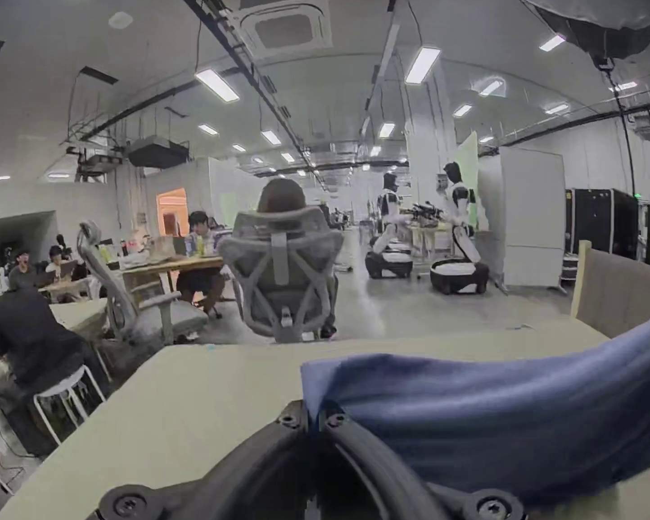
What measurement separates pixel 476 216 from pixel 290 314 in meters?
3.020

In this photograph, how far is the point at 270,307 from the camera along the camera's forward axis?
116.1 cm

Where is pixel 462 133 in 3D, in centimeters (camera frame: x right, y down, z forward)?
(384.8, -366.9, 609.4)

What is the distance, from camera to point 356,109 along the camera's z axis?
711.2cm

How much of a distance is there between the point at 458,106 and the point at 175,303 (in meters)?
7.869

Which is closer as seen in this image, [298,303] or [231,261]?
[231,261]

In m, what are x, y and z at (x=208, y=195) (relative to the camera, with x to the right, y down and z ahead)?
(-3.001, -1.773, 6.177)

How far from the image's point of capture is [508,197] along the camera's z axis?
2.505 m

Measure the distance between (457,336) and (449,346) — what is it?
10.3 centimetres

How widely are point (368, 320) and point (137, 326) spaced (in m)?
1.863

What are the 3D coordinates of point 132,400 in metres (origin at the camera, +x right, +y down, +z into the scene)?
(-0.611, 0.426, 0.570)

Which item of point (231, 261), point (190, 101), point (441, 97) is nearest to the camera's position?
point (231, 261)

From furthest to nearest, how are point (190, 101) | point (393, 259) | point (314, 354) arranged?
point (190, 101) → point (393, 259) → point (314, 354)

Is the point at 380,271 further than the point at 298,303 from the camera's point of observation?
Yes

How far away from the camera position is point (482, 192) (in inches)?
123.42

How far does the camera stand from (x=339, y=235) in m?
1.043

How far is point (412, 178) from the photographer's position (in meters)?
5.561

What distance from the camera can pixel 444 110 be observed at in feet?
16.129

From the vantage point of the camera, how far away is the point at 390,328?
2044 millimetres

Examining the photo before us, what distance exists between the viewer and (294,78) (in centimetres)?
561.9

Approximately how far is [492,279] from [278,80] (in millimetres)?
6543

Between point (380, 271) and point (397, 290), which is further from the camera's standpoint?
point (380, 271)

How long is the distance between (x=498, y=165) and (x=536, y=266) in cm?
132.1
